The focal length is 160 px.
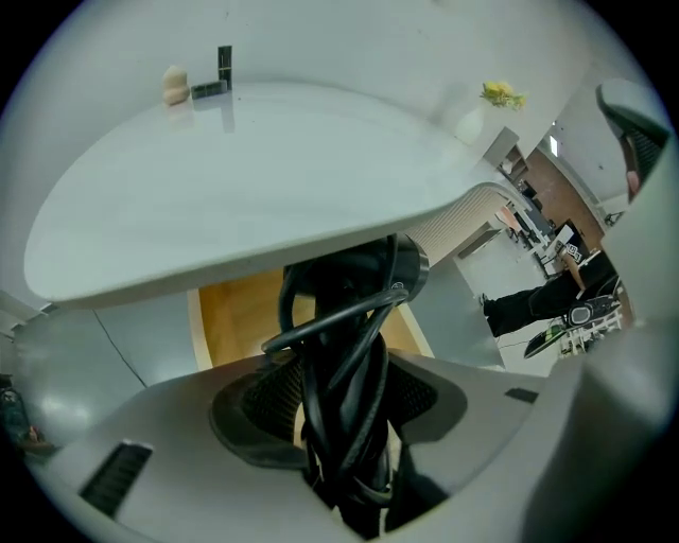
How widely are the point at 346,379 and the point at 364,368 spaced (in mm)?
14

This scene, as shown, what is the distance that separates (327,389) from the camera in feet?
0.28

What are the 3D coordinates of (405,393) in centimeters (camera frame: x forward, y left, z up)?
(7.3, -3.6, -6.8)

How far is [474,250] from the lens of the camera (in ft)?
4.99

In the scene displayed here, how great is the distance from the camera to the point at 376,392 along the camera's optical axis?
78 mm

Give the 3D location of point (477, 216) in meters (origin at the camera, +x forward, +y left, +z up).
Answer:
(0.485, -0.521, 0.211)

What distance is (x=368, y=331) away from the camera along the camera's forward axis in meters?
0.10

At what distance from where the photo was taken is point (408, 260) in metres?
0.13

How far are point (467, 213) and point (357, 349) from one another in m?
0.65

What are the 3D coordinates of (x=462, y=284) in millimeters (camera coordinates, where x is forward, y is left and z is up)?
(1041, -909, -95)

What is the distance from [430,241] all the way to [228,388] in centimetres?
71.0

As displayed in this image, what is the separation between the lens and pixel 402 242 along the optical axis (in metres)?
0.13

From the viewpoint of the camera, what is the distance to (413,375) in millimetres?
69

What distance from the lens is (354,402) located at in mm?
81

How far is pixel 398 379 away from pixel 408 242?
0.11 m

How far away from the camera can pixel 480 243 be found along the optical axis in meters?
1.38
